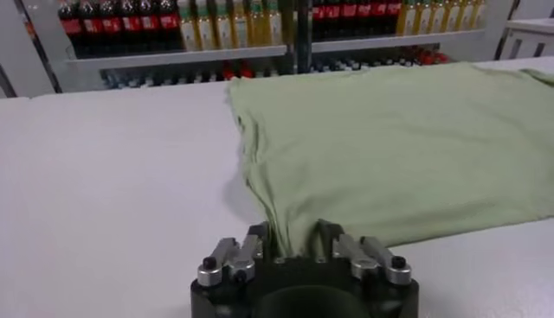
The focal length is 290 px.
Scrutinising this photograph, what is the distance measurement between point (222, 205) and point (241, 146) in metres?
0.109

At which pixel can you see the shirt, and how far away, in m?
[407,147], 0.354 m

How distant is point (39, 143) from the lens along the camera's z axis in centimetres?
38.7

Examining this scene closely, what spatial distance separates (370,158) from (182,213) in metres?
0.216

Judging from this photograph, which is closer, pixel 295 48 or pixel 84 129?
pixel 84 129

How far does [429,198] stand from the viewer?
27.6 cm

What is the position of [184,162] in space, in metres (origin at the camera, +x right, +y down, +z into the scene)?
(-0.111, -0.002, 0.344)

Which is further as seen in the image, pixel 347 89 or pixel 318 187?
pixel 347 89

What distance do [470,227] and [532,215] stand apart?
65mm

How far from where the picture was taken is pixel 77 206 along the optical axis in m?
0.284

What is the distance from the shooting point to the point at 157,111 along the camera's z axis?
1.521 ft

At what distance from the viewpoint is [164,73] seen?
140.7cm

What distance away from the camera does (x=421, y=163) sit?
1.065ft

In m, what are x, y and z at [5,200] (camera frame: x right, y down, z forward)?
(-0.282, 0.038, 0.294)

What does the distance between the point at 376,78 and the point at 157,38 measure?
0.987 metres

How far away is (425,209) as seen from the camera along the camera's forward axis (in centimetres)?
26.4

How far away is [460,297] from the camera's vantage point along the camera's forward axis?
20.3 cm

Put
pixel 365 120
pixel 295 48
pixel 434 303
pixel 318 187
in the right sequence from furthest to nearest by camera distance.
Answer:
pixel 295 48 > pixel 365 120 > pixel 318 187 > pixel 434 303
